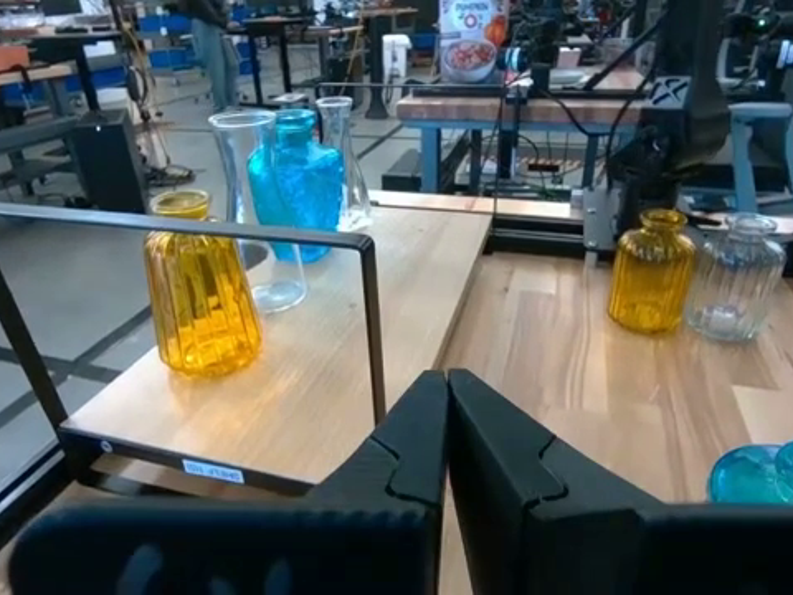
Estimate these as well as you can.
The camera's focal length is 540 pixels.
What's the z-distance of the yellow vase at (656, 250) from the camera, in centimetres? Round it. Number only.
44
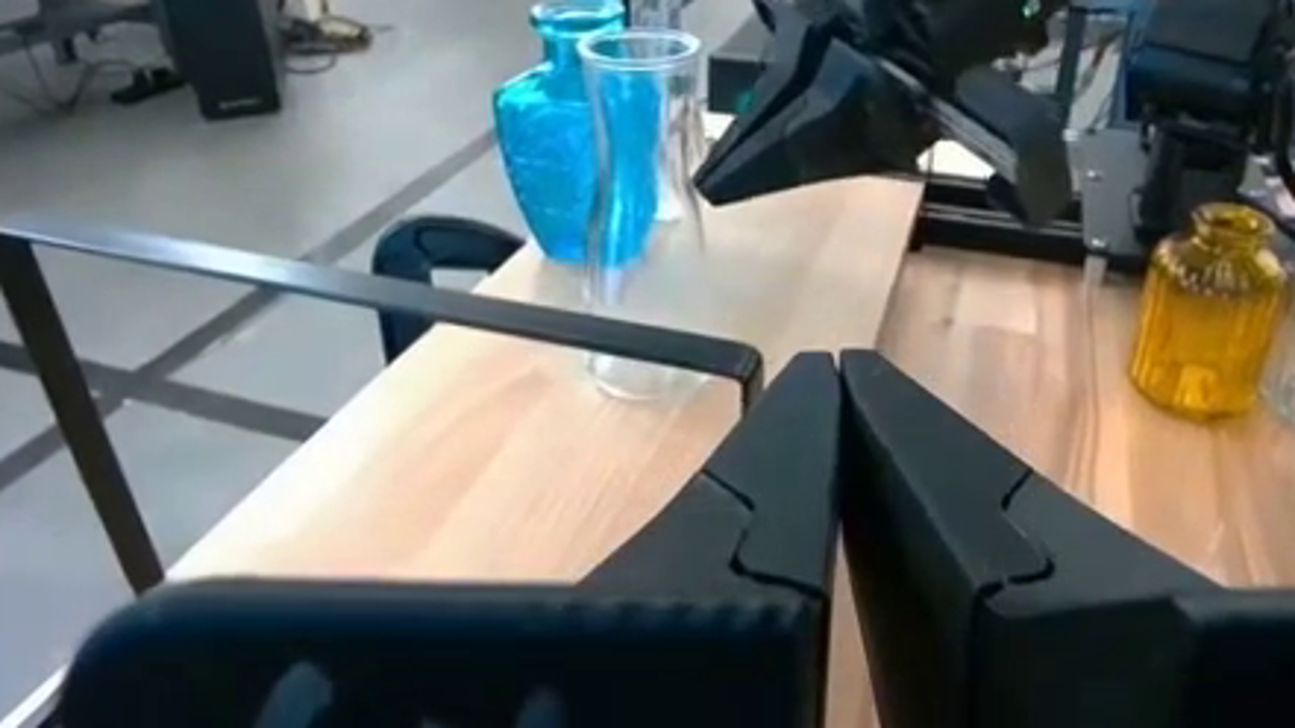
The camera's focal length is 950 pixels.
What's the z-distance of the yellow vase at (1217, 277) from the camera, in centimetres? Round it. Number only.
44
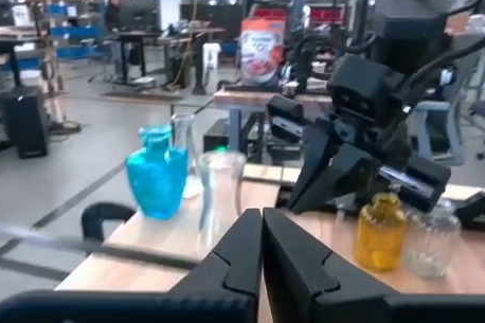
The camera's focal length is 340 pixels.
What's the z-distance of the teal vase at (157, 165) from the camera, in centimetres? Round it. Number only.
46
